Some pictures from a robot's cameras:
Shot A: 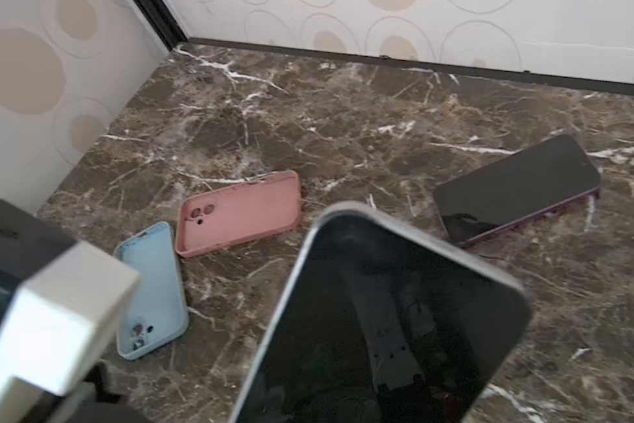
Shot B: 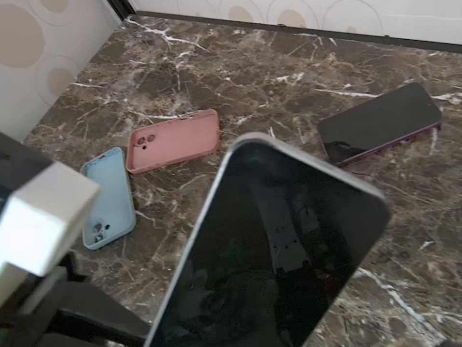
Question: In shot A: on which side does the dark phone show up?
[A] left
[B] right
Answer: [B]

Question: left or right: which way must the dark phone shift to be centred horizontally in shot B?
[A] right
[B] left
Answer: [B]

